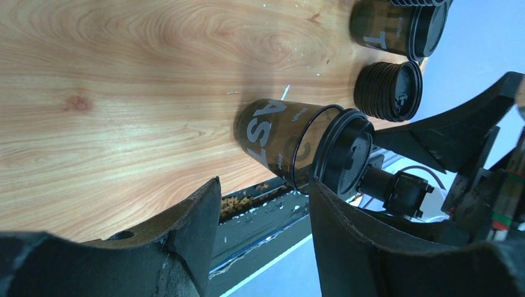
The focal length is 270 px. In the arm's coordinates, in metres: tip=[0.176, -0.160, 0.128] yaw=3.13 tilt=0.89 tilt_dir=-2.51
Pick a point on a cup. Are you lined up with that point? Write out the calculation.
Cup: at (400, 30)
Going straight down, the gripper lands at: (164, 129)
Gap right in the picture: about 0.267 m
Gap up in the picture: about 0.085 m
Picture right, in the arm's axes = (cos(yaw), sin(yaw)) = (cos(3.13), sin(3.13)) = (-1.000, 0.012)
Picture up, in the arm's axes = (-sin(yaw), cos(yaw)) = (-0.012, -1.000)
Move = gap right * picture right + gap up * picture up = 0.267 * (-1.000, 0.012) + 0.085 * (-0.012, -1.000) = (-0.268, -0.082) m
New position = tip + move = (0.176, -0.160) + (-0.268, -0.082) = (-0.092, -0.242) m
Distance to move = sqrt((-0.268)^2 + (-0.082)^2) = 0.280 m
Lined up (within 0.02 m)? 0.280 >= 0.02, so no
